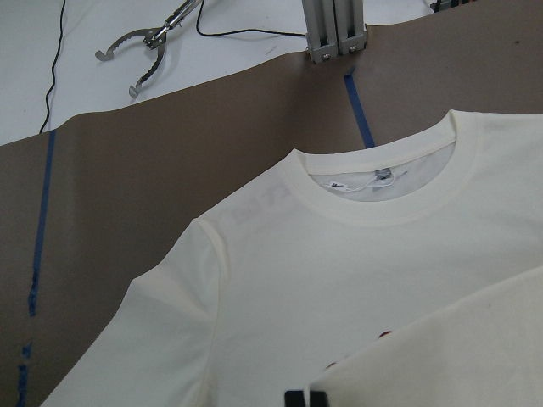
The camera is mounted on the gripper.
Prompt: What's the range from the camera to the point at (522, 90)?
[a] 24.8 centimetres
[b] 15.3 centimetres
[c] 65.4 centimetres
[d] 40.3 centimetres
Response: [d]

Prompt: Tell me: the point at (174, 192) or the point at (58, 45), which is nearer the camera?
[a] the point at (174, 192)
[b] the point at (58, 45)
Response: [a]

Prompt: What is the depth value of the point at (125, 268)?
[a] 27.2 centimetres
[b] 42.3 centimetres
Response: [b]

